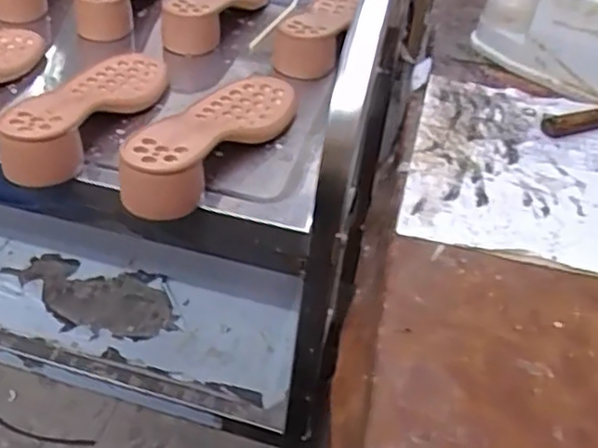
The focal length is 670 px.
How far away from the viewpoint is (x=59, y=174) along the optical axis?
54.6cm

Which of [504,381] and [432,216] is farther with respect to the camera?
[432,216]

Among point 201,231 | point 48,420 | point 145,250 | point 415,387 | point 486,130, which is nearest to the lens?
point 415,387

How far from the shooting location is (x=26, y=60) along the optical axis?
72.3 cm

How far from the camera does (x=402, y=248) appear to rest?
0.58 meters

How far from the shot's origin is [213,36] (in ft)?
2.48

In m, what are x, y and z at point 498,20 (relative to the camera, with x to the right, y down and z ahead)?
(0.255, -0.261, 0.881)

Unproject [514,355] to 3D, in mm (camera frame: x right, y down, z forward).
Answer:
(154, 94, 504)

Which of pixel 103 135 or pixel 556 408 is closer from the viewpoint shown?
pixel 556 408

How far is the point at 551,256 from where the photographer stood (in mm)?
591

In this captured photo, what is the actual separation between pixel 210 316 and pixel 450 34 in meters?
0.51

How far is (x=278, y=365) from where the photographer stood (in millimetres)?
778

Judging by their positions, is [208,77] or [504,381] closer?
[504,381]

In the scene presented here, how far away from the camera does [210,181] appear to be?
1.881 ft

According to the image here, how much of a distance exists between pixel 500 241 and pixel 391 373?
0.595 feet

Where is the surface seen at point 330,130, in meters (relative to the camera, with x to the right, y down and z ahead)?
(0.025, -0.077, 0.557)

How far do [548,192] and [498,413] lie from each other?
0.27m

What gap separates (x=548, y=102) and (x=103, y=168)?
0.51 m

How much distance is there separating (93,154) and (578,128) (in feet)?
1.65

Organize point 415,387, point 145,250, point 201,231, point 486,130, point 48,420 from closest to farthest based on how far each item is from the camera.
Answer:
point 415,387, point 201,231, point 486,130, point 145,250, point 48,420

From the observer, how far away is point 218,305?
2.791 ft

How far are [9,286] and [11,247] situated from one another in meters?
0.08

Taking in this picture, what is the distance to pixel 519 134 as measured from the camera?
737 mm
